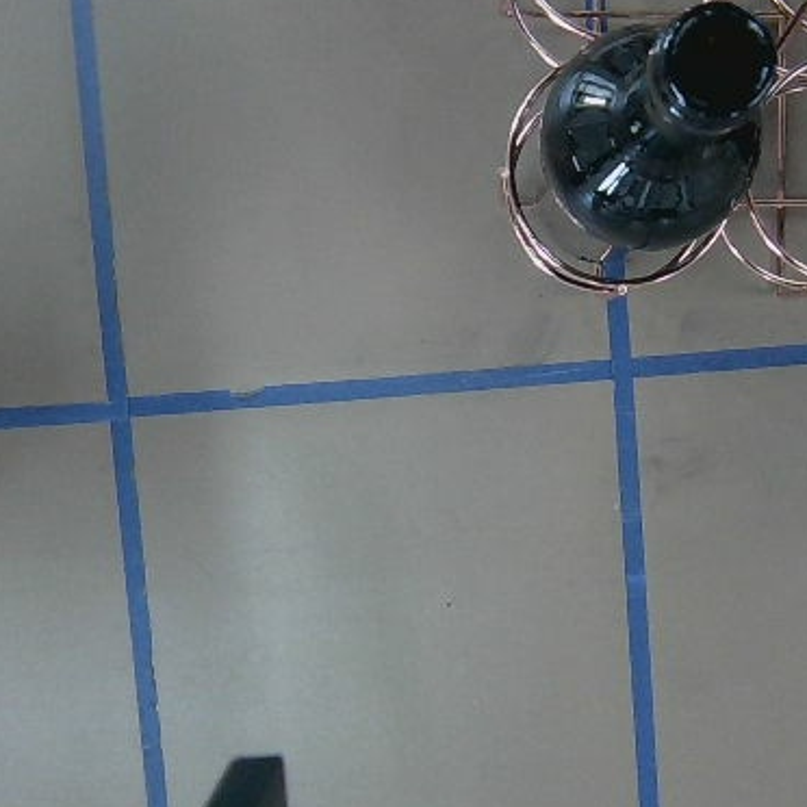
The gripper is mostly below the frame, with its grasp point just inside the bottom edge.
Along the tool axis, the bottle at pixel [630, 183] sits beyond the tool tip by 15.9 cm.
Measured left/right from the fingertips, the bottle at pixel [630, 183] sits 2.4 cm to the right.
